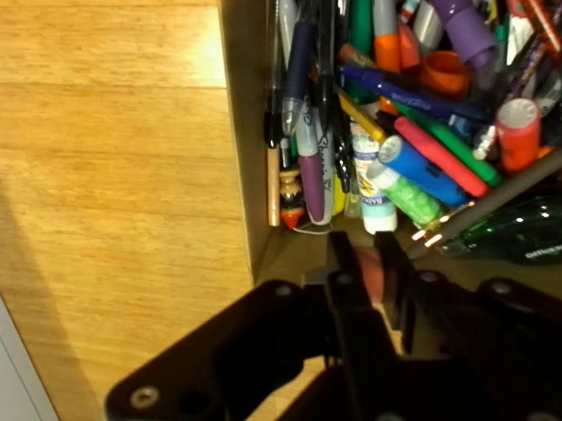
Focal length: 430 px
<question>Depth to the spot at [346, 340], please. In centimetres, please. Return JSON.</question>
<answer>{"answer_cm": 9.2}</answer>
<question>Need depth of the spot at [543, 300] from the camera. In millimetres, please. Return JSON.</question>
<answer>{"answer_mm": 114}</answer>
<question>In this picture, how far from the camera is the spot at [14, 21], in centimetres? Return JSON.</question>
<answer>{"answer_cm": 79.7}</answer>
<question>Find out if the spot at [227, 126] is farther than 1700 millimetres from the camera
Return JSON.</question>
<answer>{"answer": false}</answer>
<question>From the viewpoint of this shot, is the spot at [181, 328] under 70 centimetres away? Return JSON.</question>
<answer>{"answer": false}</answer>
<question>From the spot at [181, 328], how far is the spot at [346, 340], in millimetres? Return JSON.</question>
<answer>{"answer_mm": 1094}</answer>
